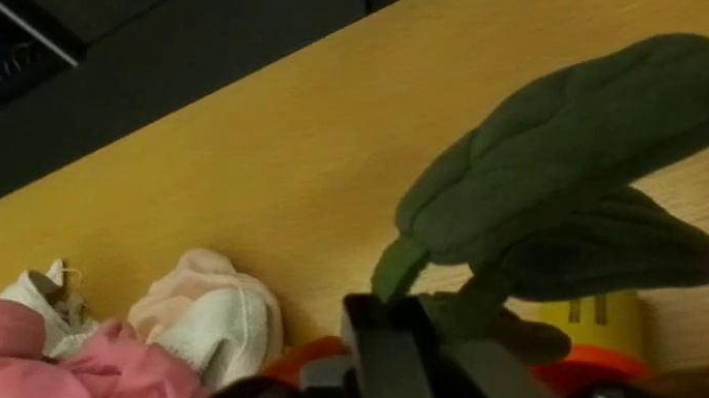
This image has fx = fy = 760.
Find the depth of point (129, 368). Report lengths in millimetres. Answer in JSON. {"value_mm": 381}
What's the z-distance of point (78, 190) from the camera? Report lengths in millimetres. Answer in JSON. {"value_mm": 638}
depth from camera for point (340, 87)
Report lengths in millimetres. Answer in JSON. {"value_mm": 531}
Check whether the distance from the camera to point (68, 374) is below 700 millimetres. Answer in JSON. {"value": true}
